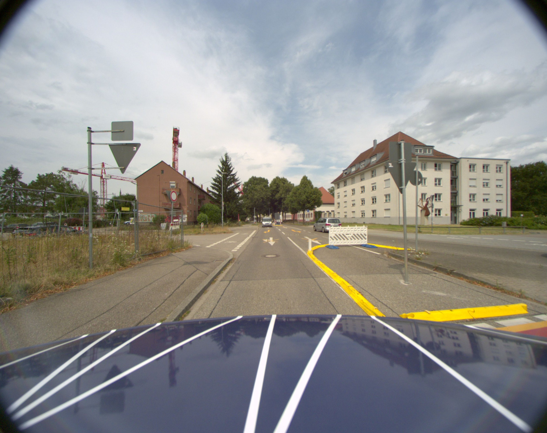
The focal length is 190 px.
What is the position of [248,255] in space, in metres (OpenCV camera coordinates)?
(-1.19, 1.70, 8.88)

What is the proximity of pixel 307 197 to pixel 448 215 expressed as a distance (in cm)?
2544

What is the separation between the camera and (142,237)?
6877mm

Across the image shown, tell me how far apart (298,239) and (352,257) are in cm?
756

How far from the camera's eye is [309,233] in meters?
20.7

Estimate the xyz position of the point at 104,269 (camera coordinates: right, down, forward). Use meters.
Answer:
(-4.58, 1.35, 5.18)

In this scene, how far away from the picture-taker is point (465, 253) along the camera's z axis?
8.67m

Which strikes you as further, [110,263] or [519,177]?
[519,177]

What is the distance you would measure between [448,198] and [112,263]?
45.9m

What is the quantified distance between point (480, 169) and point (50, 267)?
5365cm

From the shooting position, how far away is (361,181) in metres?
43.0

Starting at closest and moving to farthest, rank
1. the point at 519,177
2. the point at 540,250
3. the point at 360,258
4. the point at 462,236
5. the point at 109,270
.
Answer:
the point at 109,270 → the point at 360,258 → the point at 540,250 → the point at 462,236 → the point at 519,177

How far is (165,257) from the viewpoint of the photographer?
7536mm

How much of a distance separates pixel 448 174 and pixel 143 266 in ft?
151

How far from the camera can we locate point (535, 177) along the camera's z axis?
5196cm

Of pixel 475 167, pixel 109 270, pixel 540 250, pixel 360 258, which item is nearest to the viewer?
pixel 109 270

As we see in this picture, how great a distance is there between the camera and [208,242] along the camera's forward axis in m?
14.5

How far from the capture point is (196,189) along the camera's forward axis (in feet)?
149

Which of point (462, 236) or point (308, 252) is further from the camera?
point (462, 236)

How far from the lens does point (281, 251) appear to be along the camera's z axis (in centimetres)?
978

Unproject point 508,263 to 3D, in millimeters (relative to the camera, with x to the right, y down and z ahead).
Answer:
(8026, 1555, 6600)

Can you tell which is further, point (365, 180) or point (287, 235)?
point (365, 180)

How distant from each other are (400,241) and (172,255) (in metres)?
14.1
